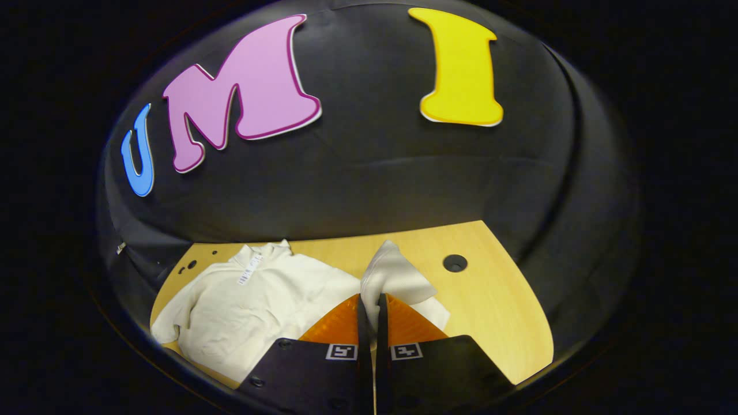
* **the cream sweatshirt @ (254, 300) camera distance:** 305 mm.
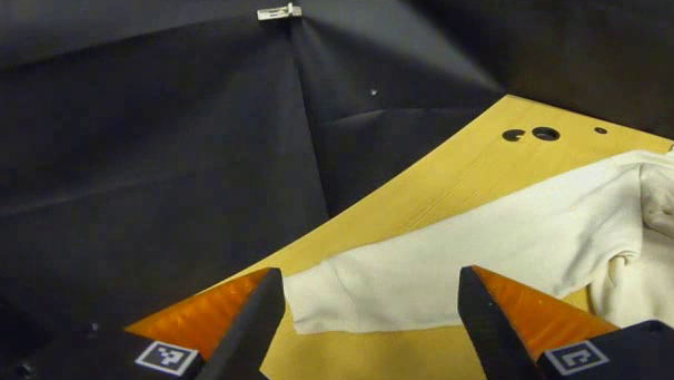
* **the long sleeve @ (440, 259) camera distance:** 393 mm.
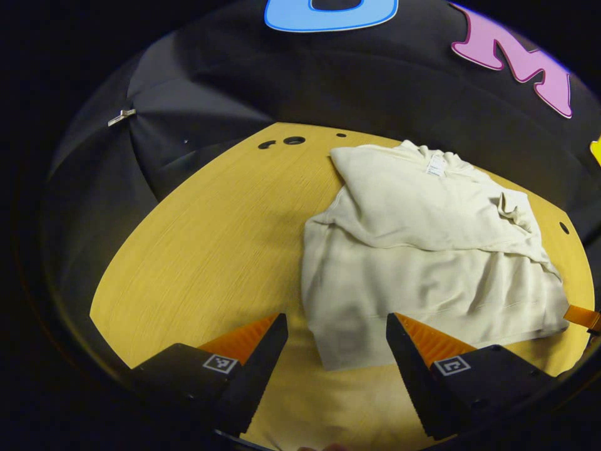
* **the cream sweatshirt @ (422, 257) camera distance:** 204 mm.
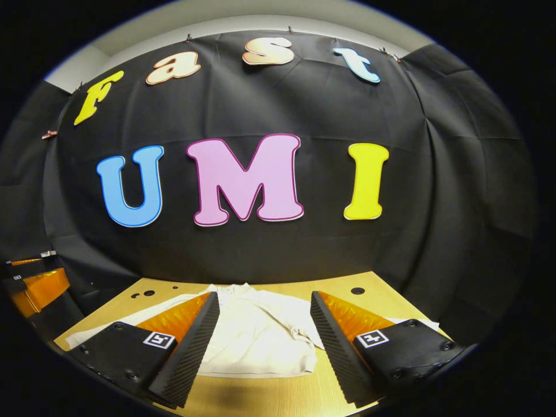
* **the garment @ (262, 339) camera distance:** 354 mm.
